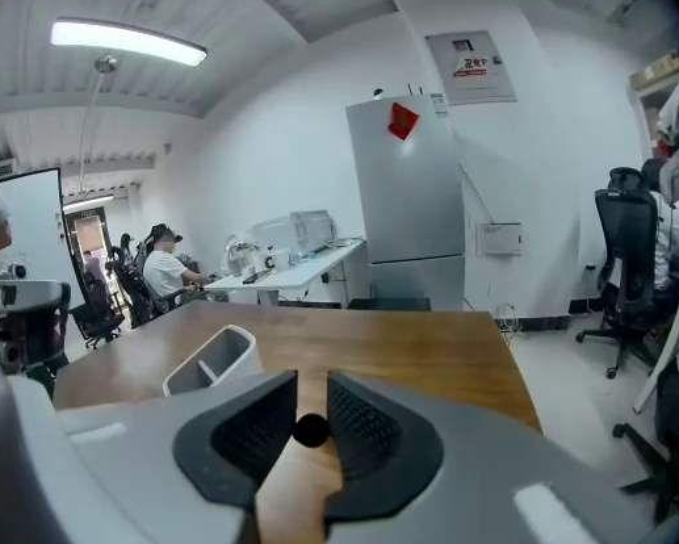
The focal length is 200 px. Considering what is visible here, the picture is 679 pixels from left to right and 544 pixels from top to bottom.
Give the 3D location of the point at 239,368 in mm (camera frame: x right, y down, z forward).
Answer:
(-110, 110, 191)

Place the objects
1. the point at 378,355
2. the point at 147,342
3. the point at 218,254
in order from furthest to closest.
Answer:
the point at 218,254, the point at 147,342, the point at 378,355

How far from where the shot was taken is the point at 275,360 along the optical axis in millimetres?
313

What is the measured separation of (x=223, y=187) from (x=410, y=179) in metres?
2.250

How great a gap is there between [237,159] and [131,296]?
5.997ft

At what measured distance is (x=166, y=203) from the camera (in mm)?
2780

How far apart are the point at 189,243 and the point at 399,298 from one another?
3311 mm

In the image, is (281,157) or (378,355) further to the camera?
(281,157)

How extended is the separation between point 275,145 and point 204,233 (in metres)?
1.722

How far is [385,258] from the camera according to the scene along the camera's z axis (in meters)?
1.058

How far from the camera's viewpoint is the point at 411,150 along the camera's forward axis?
874 millimetres

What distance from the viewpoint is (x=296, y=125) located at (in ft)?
5.218

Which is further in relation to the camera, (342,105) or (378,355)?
(342,105)

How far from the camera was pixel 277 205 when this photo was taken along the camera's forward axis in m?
1.903

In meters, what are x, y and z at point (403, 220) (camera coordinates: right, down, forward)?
(0.330, -0.262, 0.983)

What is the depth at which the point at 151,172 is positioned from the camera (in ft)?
9.241

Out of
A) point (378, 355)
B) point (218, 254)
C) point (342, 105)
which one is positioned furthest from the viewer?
point (218, 254)

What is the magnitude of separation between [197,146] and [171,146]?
3.269 feet

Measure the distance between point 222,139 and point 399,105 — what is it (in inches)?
88.54

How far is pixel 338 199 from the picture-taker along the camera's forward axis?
1658 millimetres

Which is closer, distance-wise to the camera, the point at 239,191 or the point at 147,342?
the point at 147,342

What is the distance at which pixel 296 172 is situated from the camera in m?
1.731

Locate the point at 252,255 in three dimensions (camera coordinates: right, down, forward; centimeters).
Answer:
(-40.3, -7.8, 86.3)
